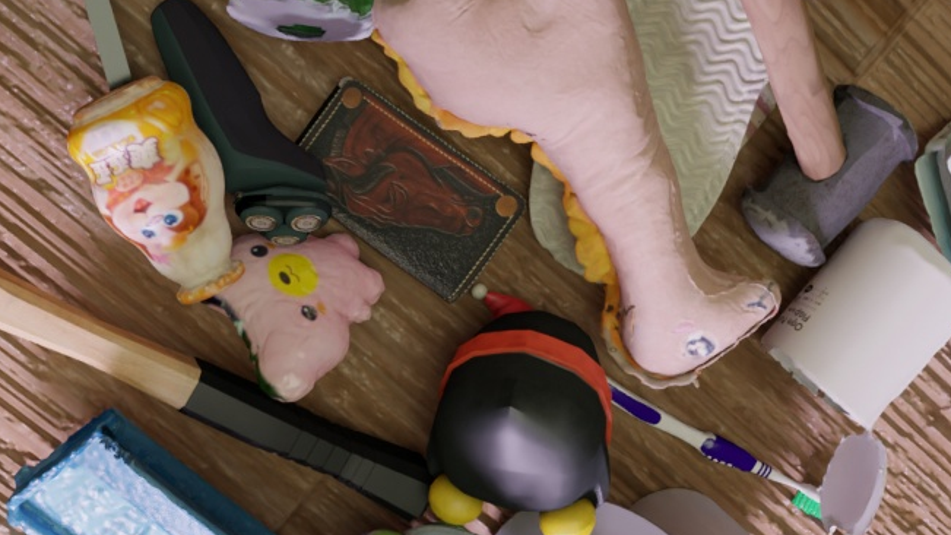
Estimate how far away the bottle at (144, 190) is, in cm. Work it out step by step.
Opposite edges: (112, 90), (216, 294)
Real size ~ 11.1 cm
Size in pixels = sqrt((216 - 112)**2 + (294 - 90)**2) = 229 px
Focal length ~ 1340 px
Distance from the camera = focal length * real size / size in pixels = 1340 * 11.1 / 229 = 65.0 cm
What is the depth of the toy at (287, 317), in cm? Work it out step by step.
Opposite edges: (212, 301), (378, 301)
Real size ~ 8.7 cm
Size in pixels = 378 - 212 = 166 px
Distance from the camera = focal length * real size / size in pixels = 1340 * 8.7 / 166 = 70.2 cm
